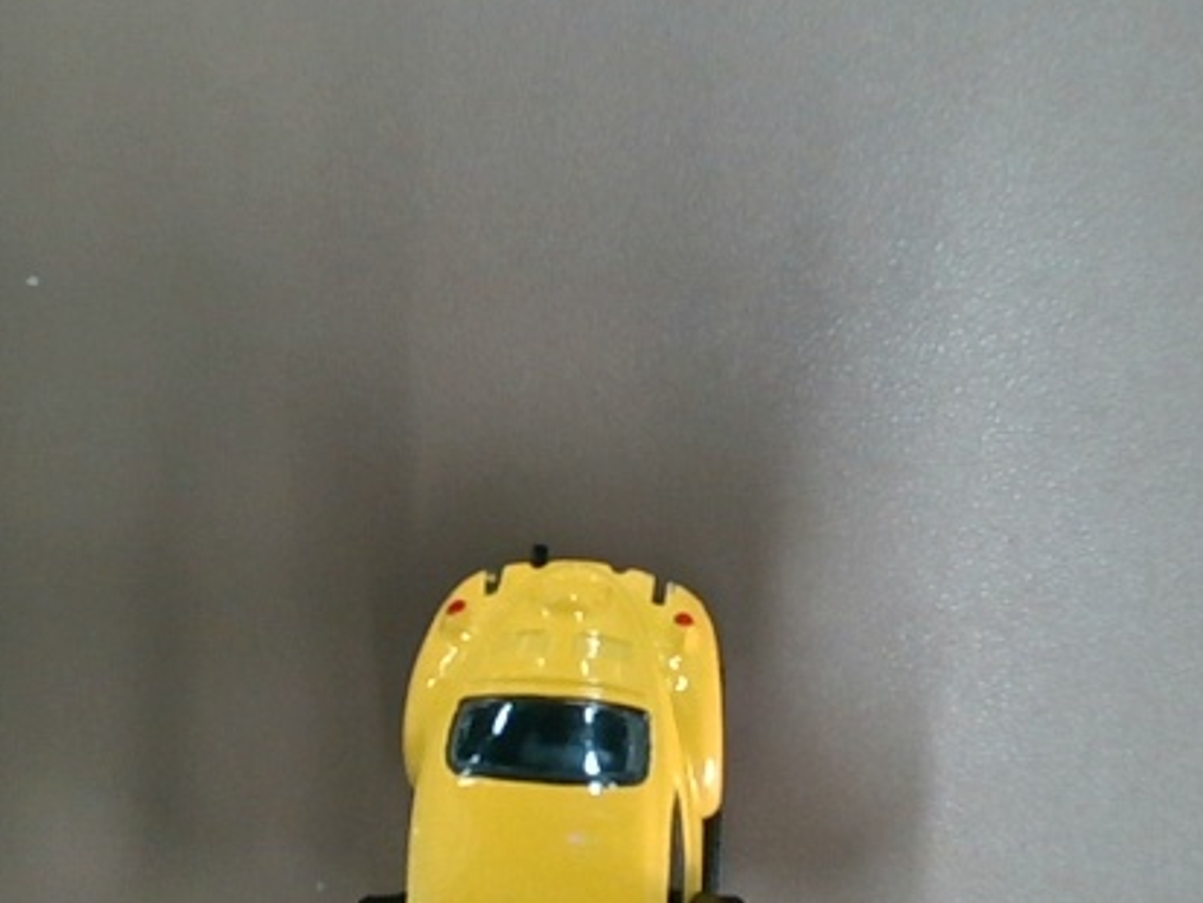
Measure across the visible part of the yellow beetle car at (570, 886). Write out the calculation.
Physical span ≈ 3.8 cm
Endpoints: (409, 881), (694, 891)
Apparent span = √((694 − 409)² + (891 − 881)²) = 285 px
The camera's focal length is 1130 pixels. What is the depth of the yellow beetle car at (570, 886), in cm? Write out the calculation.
Distance = focal length × physical span ÷ apparent span = 1130 × 3.8 ÷ 285 = 15.1 cm
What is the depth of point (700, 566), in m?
0.172
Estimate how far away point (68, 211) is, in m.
0.176
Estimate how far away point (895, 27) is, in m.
0.164
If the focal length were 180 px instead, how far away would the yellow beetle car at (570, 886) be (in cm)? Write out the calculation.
Distance = focal length × physical span ÷ apparent span = 180 × 3.8 ÷ 285 = 2.4 cm
